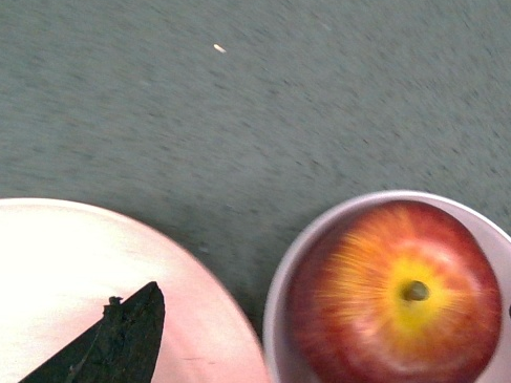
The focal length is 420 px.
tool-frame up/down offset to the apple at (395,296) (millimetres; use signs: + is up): -23
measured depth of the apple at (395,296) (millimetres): 137
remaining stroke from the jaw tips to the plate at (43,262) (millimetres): 76
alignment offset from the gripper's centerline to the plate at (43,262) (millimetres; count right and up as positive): -124, -44
